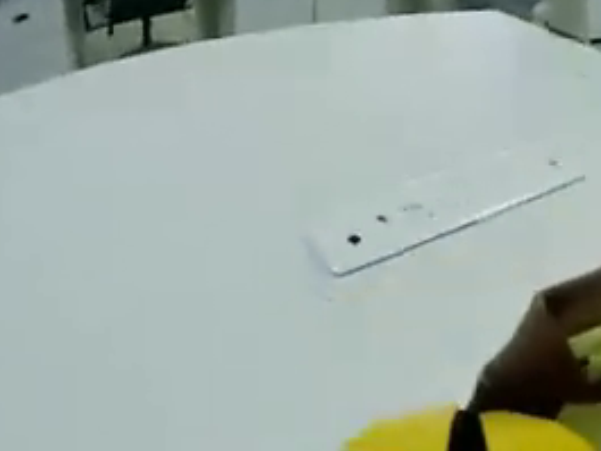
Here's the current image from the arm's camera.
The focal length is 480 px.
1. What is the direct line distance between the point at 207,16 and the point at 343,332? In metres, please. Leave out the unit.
2.534
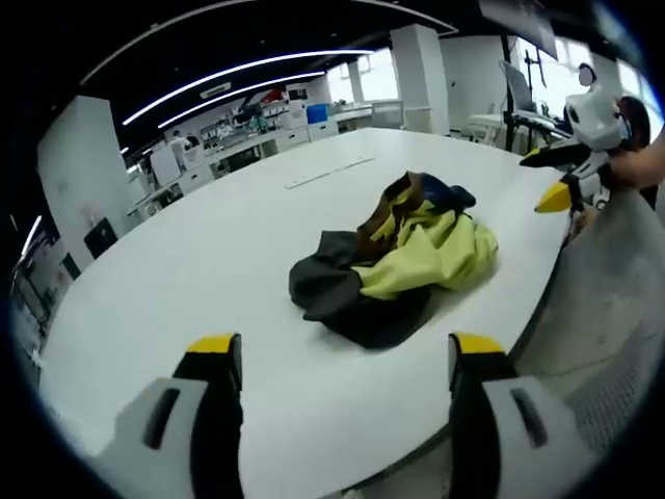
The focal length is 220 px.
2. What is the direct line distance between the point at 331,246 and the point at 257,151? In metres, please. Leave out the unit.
3.394
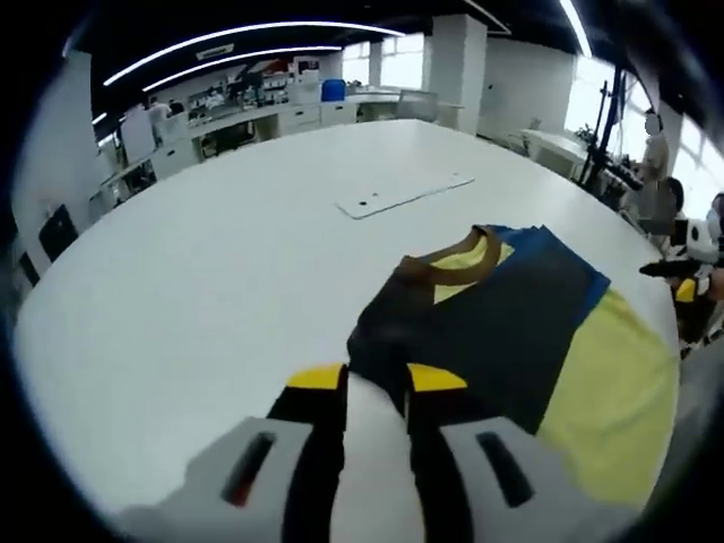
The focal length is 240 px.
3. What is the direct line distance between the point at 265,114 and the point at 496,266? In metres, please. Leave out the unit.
2.187
